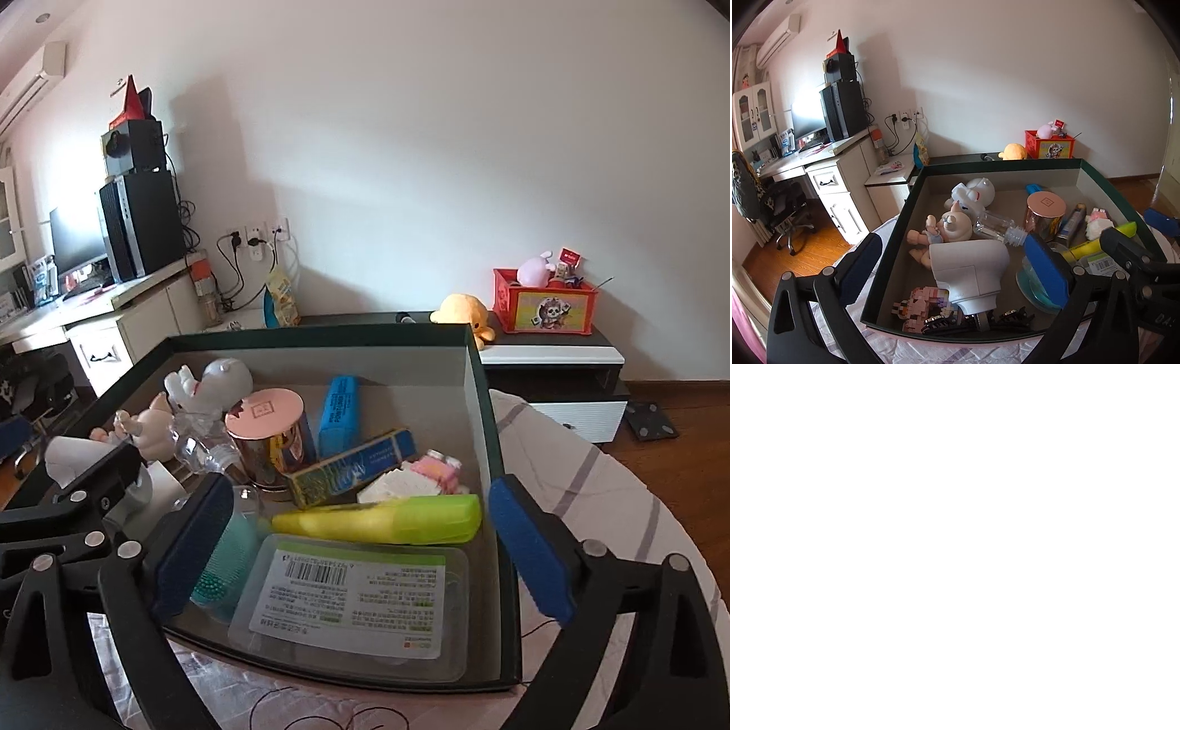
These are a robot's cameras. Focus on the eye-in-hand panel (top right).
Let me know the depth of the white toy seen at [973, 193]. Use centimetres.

20 centimetres

